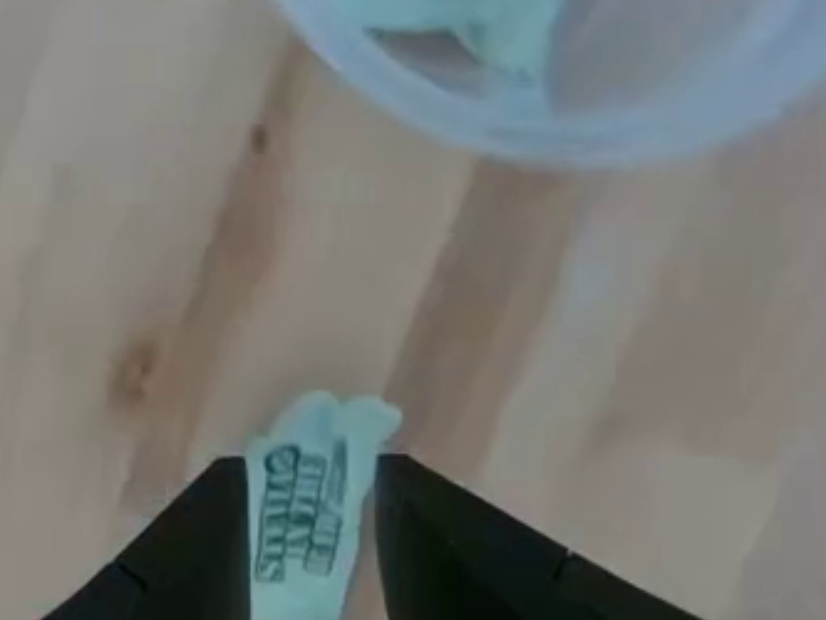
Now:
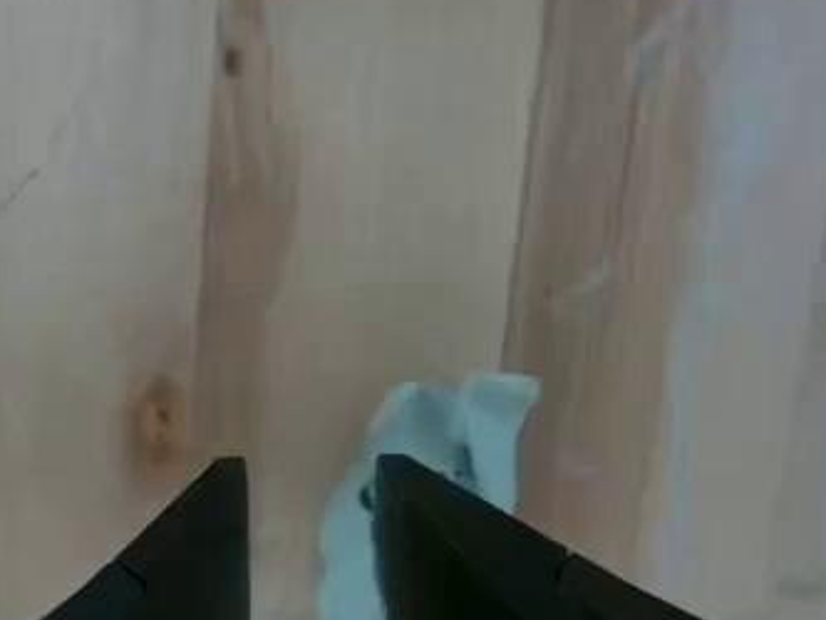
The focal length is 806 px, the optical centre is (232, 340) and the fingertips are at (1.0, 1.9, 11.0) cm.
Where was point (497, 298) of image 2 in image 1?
[391, 348]
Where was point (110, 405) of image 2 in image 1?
[105, 353]
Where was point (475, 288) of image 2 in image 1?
[379, 337]
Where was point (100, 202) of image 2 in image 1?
[141, 209]
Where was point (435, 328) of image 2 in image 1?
[344, 353]
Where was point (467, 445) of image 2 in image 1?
[345, 443]
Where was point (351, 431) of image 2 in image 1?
[267, 413]
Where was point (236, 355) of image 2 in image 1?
[205, 342]
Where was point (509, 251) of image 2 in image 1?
[409, 317]
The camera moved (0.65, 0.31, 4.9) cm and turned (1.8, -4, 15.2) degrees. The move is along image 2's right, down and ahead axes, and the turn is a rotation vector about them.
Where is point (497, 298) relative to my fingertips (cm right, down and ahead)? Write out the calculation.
Match in image 1: (391, 348)
Lens distortion: small
Without the rotation = (391, 348) rotated by (-1.8, 4, -15.2) degrees = (450, 323)
Parallax in x = 450 - 497 = -47 px
Pixels from centre = 450 - 232 = 218 px
Depth = (focal length * move right - pixels from centre * move ahead) / parallax = (806 * 0.65 - 218 * 4.9) / (-47) = (523.9 - 1068.2) / (-47) = -544.3 / (-47) = 11.6 cm
Right of the camera = (x - centre x) * depth / focal length = (497 - 232) * 11.6 / 806 = 3.8 cm
Down from the camera = (y - centre y) * depth / focal length = (298 - 340) * 11.6 / 806 = -0.6 cm
Offset = (right, down, depth) - fingertips = (3.8, -0.6, 11.6) - (1.0, 1.9, 11.0) = (2.8, -2.5, 0.6) cm
Between the fingers? no
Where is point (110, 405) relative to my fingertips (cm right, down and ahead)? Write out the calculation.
Match in image 1: (105, 353)
Lens distortion: small
Without the rotation = (105, 353) rotated by (-1.8, 4, -15.2) degrees = (172, 403)
Parallax in x = 172 - 110 = 62 px
Pixels from centre = 172 - 232 = -60 px
Depth = (focal length * move right - pixels from centre * move ahead) / parallax = (806 * 0.65 - (-60) * 4.9) / 62 = (523.9 - (-294)) / 62 = 817.9 / 62 = 13.2 cm
Right of the camera = (x - centre x) * depth / focal length = (110 - 232) * 13.2 / 806 = -2.0 cm
Down from the camera = (y - centre y) * depth / focal length = (405 - 340) * 13.2 / 806 = 1.1 cm
Offset = (right, down, depth) - fingertips = (-2.0, 1.1, 13.2) - (1.0, 1.9, 11.0) = (-3.0, -0.8, 2.2) cm
Between the fingers? no
